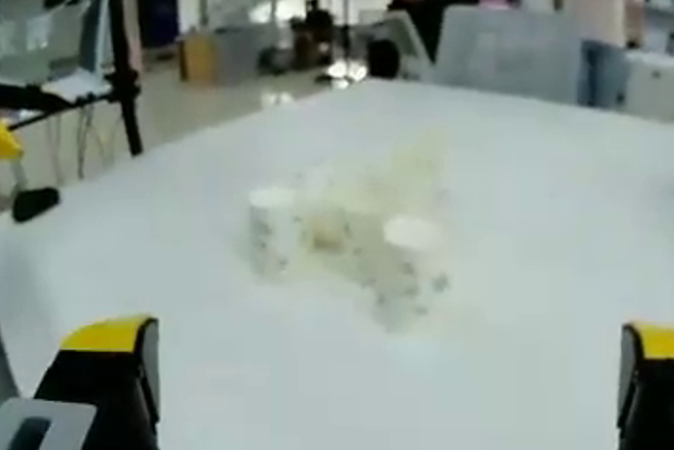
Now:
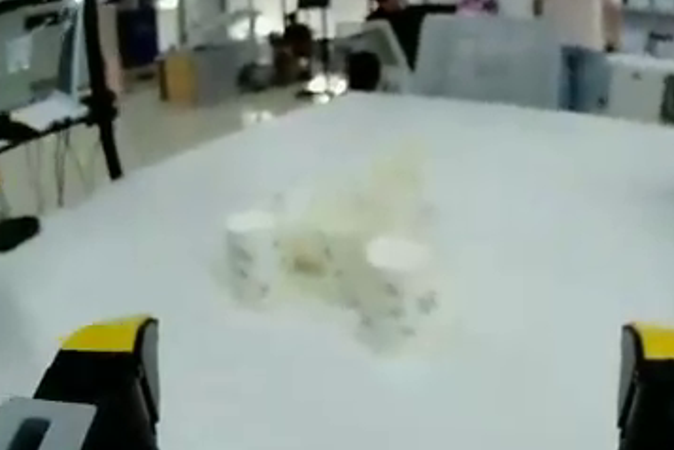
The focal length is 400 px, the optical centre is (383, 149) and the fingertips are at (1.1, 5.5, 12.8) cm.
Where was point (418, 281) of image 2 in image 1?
[434, 261]
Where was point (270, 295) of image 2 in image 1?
[289, 268]
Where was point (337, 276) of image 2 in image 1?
[355, 254]
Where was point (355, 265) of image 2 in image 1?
[374, 243]
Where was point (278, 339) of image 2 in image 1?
[295, 313]
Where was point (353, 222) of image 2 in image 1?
[372, 202]
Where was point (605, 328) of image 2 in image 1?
[611, 322]
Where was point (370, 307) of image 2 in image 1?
[386, 285]
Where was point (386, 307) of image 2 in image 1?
[401, 286]
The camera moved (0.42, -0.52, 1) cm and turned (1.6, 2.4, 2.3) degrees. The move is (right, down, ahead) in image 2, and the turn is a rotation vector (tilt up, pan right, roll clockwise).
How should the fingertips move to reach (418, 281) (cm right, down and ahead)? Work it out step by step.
Match in image 1: (434, 261)
Lens distortion: too large to triangulate
Estimated depth ~ 27.6 cm
Right of the camera ~ 2.5 cm
Down from the camera ~ 9.4 cm
Offset = (right, down, depth) - fingertips = (2.5, 9.4, 27.6) - (1.1, 5.5, 12.8) = (1.4, 3.9, 14.8) cm
Between the fingers? no
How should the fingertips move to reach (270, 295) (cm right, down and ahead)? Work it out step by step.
Match in image 1: (289, 268)
Lens distortion: too large to triangulate
Estimated depth ~ 34.3 cm
Right of the camera ~ -10.4 cm
Down from the camera ~ 13.5 cm
Offset = (right, down, depth) - fingertips = (-10.4, 13.5, 34.3) - (1.1, 5.5, 12.8) = (-11.5, 8.0, 21.5) cm
Between the fingers? no
